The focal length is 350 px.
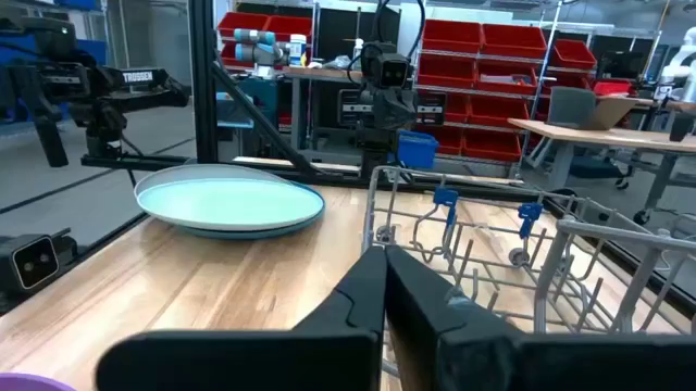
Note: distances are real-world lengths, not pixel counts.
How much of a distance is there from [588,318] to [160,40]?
535.5 centimetres

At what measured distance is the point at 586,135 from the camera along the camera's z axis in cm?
206.5

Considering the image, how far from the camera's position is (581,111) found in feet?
9.41

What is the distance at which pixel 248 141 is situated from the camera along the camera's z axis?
2773 millimetres

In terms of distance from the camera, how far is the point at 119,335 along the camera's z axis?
0.32 m

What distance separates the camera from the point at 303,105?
110.95 inches

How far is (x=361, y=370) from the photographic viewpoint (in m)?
0.04

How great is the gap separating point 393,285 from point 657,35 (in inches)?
219.60

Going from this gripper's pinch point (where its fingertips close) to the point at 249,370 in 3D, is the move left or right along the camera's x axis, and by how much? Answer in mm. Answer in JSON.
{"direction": "left", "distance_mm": 21}

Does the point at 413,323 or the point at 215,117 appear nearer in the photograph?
the point at 413,323

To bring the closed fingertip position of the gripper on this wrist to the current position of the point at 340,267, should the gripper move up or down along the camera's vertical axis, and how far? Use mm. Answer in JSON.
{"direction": "down", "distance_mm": 72}

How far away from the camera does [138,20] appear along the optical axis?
4237 mm

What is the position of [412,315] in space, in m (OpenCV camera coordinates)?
(0.013, 0.025, 0.073)

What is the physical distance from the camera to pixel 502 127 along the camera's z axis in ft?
11.41

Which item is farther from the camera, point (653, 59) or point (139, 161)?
point (653, 59)

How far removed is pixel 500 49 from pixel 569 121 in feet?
3.22

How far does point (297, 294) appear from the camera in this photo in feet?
1.29

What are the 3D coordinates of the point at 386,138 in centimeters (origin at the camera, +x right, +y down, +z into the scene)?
(7.6, -12.2, 72.0)

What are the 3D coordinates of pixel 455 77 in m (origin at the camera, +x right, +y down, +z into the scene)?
(1.044, -1.188, 3.449)

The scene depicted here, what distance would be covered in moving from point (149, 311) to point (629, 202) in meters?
3.94

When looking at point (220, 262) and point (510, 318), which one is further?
point (220, 262)

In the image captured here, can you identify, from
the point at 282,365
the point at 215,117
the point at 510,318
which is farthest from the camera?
the point at 215,117

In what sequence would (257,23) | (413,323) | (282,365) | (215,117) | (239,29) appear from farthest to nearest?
1. (257,23)
2. (239,29)
3. (215,117)
4. (413,323)
5. (282,365)

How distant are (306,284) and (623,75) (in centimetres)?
481.8

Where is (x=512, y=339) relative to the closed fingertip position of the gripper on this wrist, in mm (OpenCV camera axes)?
(7, -3, -71)

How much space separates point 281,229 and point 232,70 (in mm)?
2403

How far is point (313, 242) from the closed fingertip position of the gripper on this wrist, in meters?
0.41
